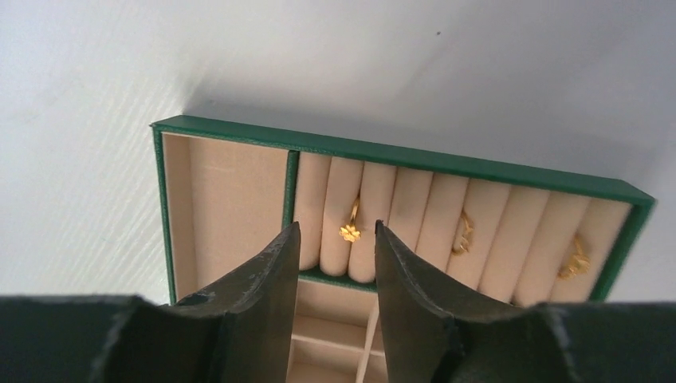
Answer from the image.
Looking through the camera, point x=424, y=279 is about 8.8 centimeters away.
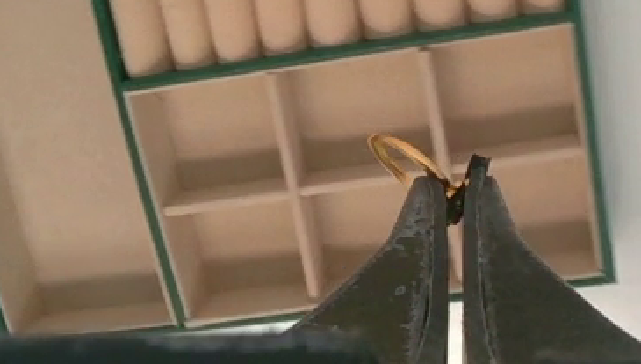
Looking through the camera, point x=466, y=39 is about 22.3 centimeters away.
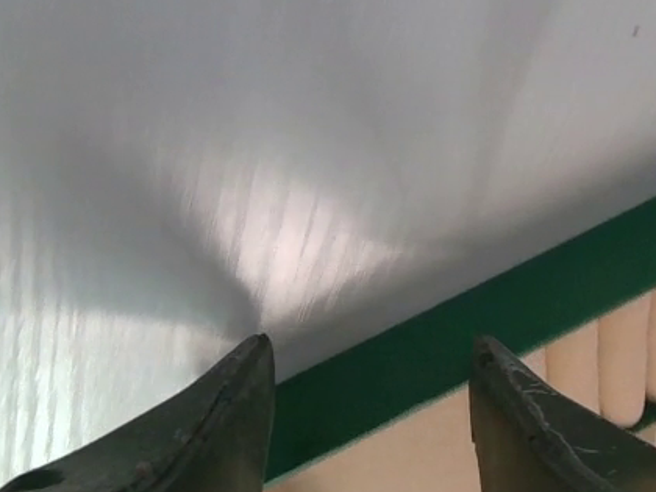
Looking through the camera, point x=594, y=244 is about 16.6 centimeters away.
